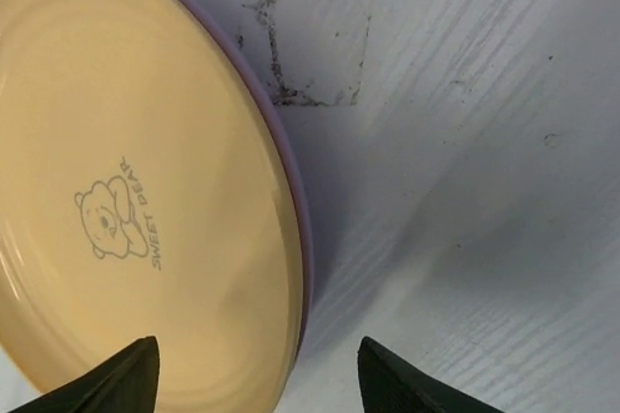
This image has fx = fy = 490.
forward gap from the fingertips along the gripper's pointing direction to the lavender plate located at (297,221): 1.6 cm
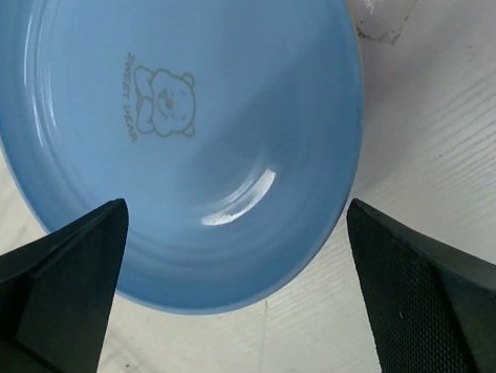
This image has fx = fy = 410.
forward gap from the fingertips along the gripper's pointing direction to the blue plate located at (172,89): 7.1 cm
